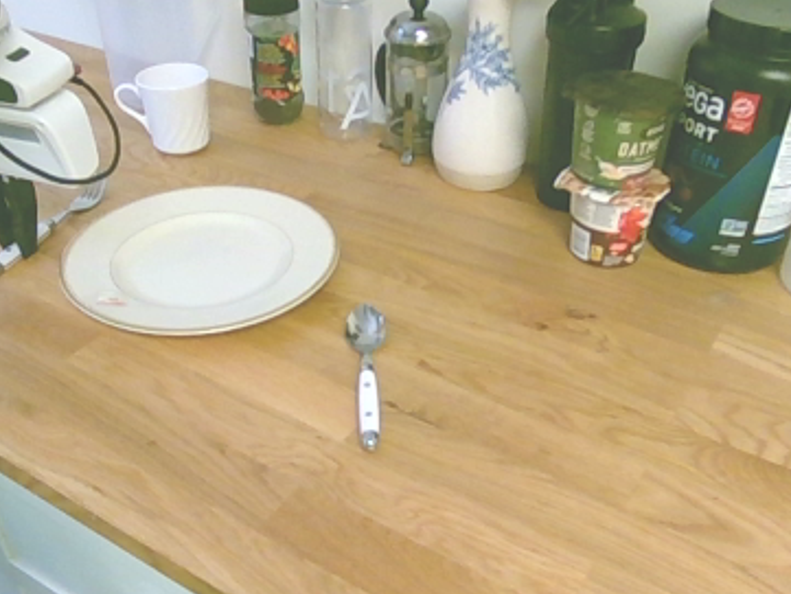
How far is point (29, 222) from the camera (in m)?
0.808
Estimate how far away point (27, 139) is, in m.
0.718
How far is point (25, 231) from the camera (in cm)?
80.6
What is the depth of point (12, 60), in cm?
68.2
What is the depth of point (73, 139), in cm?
71.4
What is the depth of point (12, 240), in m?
0.821
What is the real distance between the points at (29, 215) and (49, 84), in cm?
15.8
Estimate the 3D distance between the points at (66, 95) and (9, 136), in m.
0.061
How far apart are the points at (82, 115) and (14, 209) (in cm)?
12.6
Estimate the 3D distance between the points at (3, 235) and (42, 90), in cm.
18.7
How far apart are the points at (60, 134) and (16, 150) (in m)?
0.055
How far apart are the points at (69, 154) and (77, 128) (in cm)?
2.4
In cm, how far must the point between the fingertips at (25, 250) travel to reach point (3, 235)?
2.7
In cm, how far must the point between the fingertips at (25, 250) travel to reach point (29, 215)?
4.6
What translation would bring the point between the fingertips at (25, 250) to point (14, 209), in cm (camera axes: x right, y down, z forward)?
0.9, -3.2, -4.9
